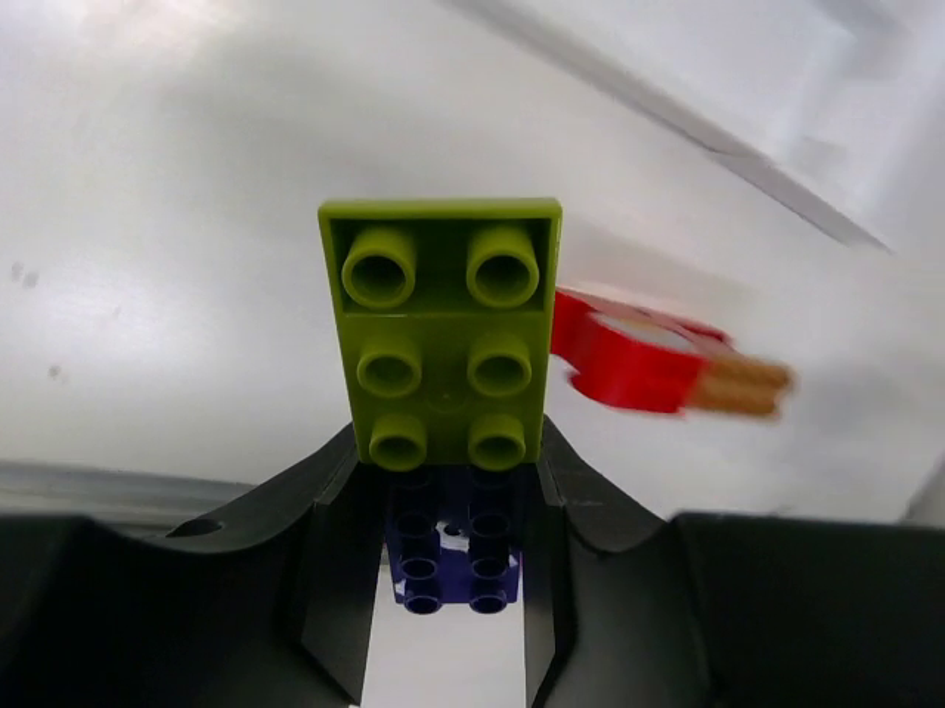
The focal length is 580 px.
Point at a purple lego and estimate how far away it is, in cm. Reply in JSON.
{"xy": [454, 516], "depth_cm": 12.4}
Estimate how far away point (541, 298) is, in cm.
9.1
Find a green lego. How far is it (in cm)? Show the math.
Position in the image: (440, 280)
Opposite edges: (338, 335), (550, 335)
Size in pixels = 550 - 338 = 212 px
Actual size ≈ 3.3 cm
Depth = focal length · actual size / size in pixels = 580 · 3.3 / 212 = 9.0 cm
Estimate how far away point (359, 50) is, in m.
0.224
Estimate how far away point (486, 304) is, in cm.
8.5
